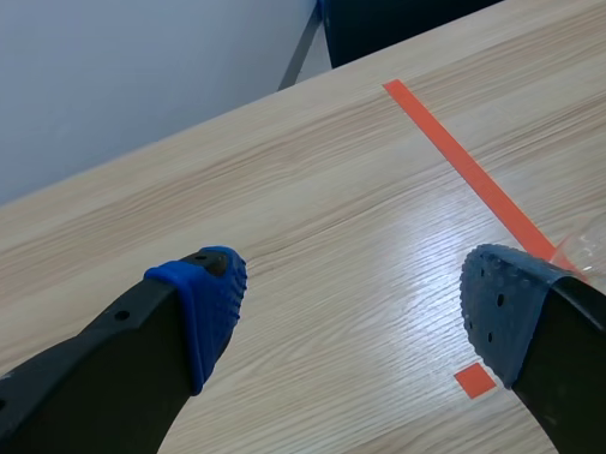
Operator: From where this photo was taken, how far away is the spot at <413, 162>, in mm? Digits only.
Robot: 434
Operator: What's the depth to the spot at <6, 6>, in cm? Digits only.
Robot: 62
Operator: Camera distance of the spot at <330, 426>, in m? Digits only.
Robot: 0.31
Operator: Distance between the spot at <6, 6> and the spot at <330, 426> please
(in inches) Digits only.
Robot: 26
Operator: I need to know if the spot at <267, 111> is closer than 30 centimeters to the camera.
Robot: no
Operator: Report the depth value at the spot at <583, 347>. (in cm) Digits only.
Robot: 9
